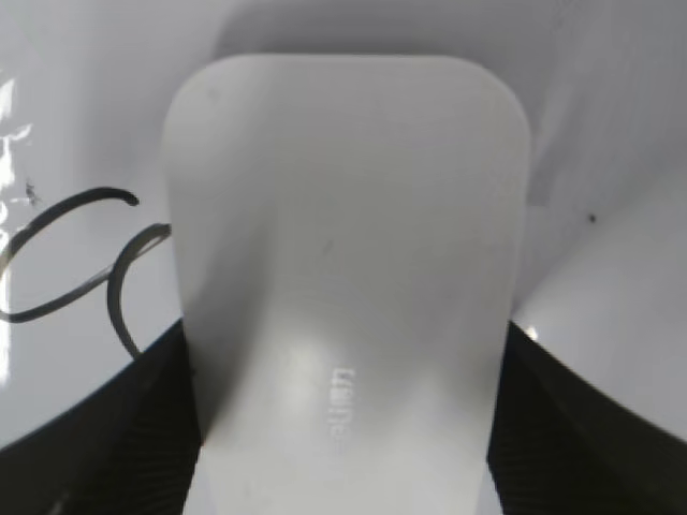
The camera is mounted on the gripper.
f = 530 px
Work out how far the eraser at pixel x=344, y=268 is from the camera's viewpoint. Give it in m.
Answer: 0.097 m
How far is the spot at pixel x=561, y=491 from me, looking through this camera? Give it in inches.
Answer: 3.0 in
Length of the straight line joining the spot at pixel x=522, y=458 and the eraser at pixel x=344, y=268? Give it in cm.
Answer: 4.5 cm
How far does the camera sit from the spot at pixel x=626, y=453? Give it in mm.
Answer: 68 mm
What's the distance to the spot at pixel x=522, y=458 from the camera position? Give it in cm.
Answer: 9.1 cm
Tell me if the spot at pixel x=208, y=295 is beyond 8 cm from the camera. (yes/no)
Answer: yes
